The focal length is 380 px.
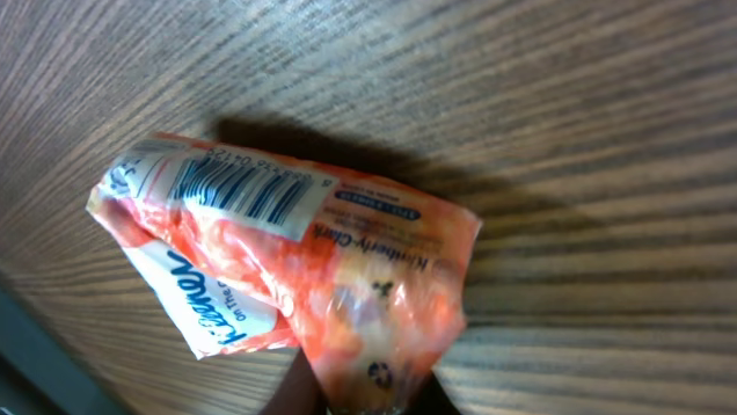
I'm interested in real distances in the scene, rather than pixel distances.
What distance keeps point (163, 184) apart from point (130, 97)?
46 millimetres

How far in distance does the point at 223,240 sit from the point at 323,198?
0.019 metres

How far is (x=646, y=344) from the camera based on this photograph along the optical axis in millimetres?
75

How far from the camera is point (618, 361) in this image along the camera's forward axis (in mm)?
81

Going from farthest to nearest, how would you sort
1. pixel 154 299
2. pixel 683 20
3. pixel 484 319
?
pixel 154 299 → pixel 484 319 → pixel 683 20

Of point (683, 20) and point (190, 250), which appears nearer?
point (683, 20)

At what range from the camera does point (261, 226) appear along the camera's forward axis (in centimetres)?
6.3

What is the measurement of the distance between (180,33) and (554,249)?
9.0cm

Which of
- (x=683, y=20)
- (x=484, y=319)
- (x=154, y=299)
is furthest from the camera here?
(x=154, y=299)

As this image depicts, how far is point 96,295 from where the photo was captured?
0.625ft

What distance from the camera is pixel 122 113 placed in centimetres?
10.3

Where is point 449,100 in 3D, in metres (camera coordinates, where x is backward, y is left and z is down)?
(-0.065, -0.014, -0.019)

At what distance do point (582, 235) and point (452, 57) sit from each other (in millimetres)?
40

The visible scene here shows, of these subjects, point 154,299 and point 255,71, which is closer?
point 255,71

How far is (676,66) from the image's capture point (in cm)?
5.0

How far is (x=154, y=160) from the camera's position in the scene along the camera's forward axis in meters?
0.072

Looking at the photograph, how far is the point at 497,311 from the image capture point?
8.6cm

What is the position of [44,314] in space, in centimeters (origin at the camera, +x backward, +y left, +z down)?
(-25.2, 22.2, 7.3)

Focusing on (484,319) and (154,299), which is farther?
(154,299)

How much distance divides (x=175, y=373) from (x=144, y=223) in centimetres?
17.8

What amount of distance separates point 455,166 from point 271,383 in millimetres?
136

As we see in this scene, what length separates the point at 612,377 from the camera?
84 millimetres

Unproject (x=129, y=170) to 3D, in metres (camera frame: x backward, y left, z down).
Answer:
(-0.071, 0.046, -0.007)
